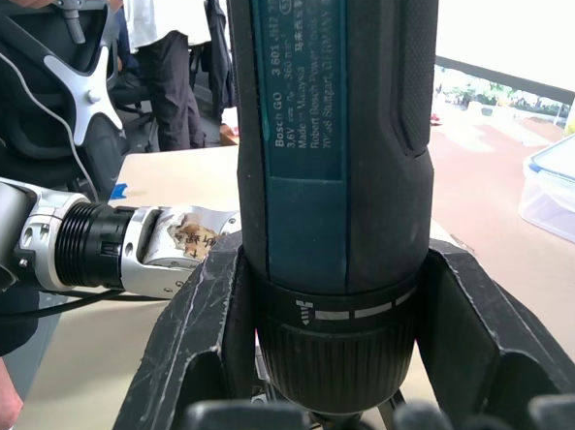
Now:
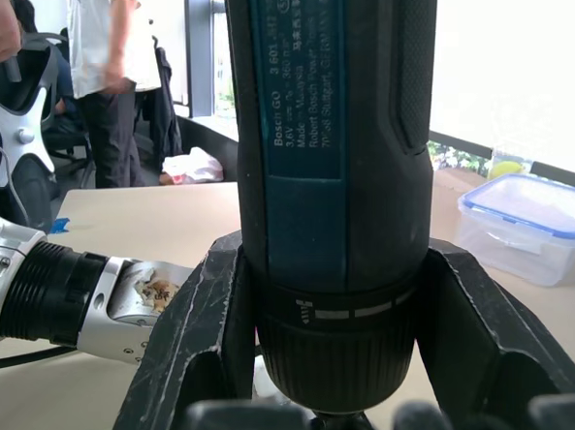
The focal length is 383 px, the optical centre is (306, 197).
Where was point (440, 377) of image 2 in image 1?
on the gripper
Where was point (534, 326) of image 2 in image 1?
on the gripper
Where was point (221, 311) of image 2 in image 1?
on the gripper
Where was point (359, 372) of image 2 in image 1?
on the gripper
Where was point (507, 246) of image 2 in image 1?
out of view
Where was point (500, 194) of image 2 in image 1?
out of view
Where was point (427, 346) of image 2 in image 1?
on the gripper
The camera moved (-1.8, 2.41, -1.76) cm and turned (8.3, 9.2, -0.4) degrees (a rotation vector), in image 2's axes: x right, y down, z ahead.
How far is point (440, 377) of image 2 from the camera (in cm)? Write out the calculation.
In image 1: it moves with the camera, so can't triangulate
Depth by eye: about 7.5 cm
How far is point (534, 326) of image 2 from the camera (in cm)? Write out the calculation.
In image 1: it moves with the camera, so can't triangulate
Depth by eye: about 6.1 cm
